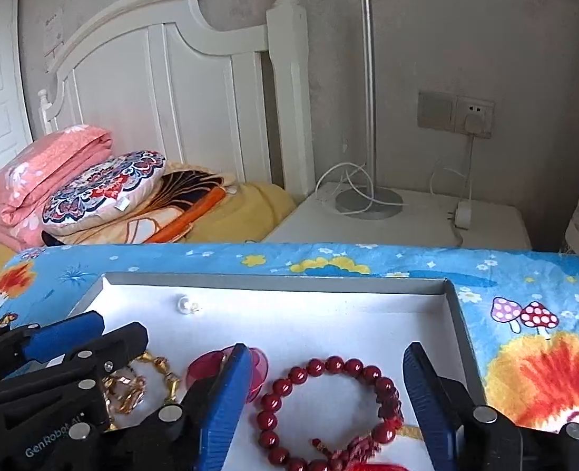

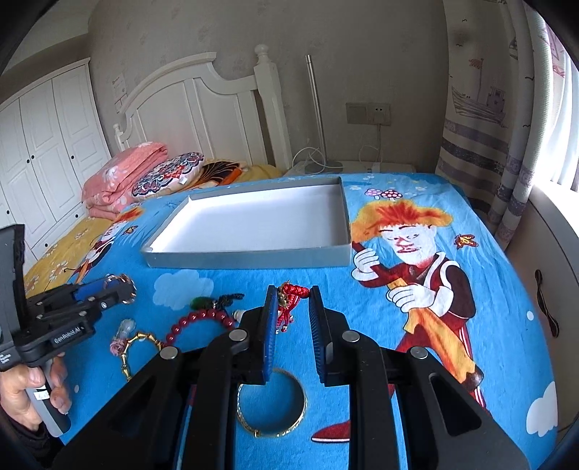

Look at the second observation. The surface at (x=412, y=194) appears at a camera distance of 0.333 m.
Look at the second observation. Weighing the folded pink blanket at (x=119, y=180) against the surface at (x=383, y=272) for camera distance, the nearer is the surface at (x=383, y=272).
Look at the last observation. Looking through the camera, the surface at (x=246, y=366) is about 0.062 m away.
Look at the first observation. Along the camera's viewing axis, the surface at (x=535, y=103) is 0.516 m out.
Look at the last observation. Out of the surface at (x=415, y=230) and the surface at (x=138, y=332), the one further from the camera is the surface at (x=415, y=230).
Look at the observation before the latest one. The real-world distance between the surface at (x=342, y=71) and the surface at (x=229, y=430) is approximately 0.769 m.
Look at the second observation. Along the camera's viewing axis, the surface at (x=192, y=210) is 0.388 m out.
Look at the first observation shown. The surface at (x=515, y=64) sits 0.500 m from the camera.
